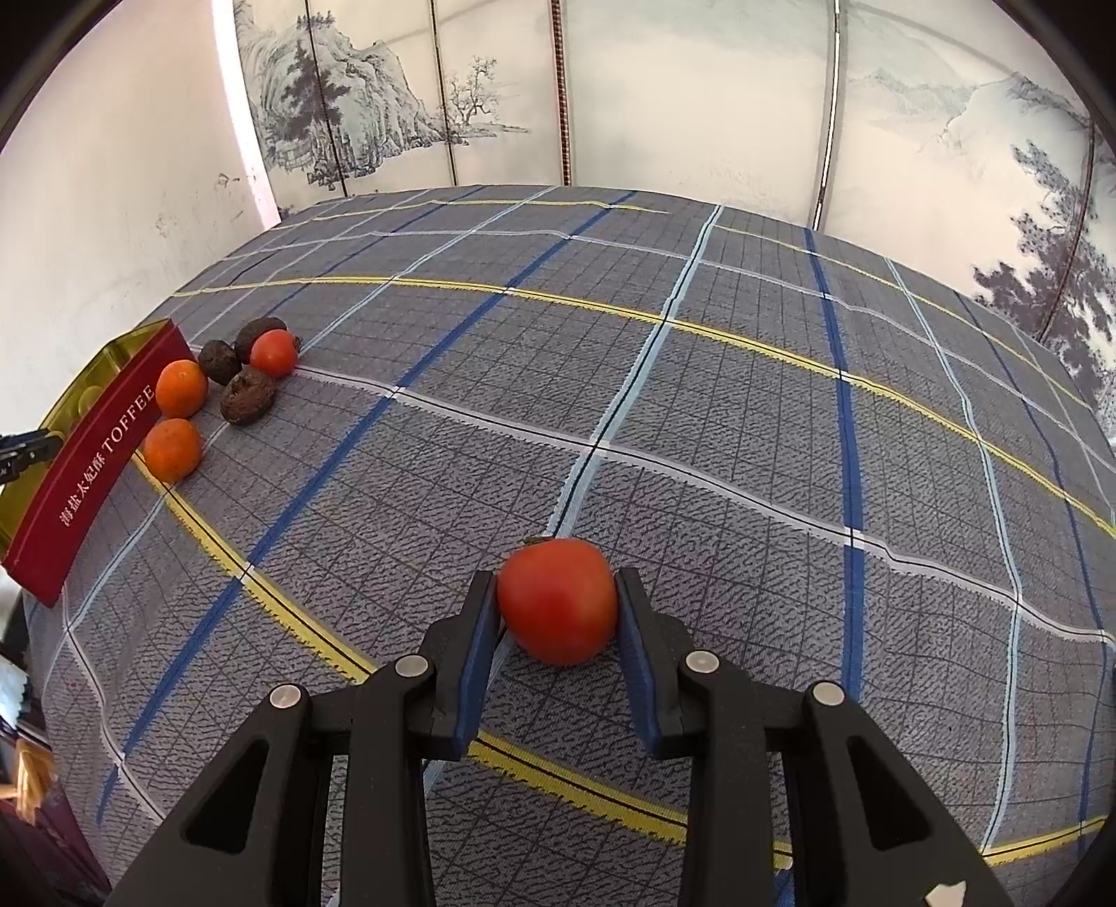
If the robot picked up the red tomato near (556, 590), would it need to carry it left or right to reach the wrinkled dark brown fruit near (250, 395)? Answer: left
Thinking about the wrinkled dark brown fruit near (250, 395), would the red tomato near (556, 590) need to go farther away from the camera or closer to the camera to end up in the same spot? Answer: farther
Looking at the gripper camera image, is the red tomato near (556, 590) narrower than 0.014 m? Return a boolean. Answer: False
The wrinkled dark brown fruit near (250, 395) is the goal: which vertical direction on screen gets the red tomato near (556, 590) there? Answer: up
